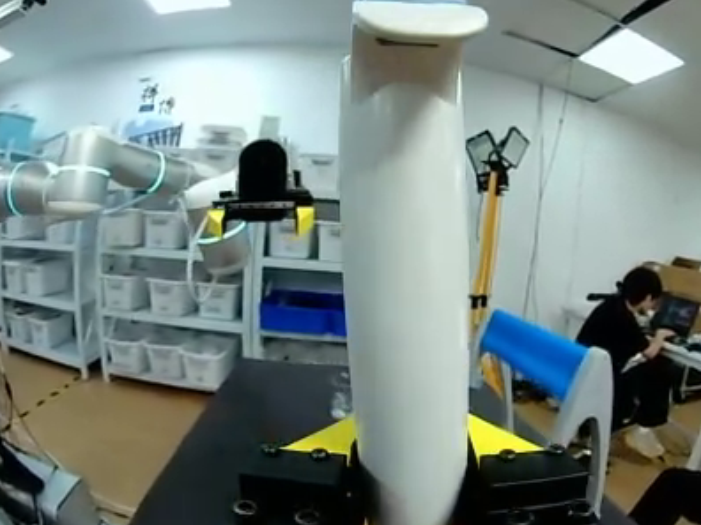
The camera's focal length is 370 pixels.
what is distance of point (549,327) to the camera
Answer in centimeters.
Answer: The depth is 279.2cm.
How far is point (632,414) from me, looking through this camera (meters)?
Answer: Its depth is about 1.434m.
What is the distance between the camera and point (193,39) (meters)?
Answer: The camera is 2.469m from point (193,39).
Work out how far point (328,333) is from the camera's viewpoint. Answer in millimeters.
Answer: About 2166mm.
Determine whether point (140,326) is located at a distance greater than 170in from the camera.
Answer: no
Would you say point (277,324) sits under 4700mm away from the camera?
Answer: yes
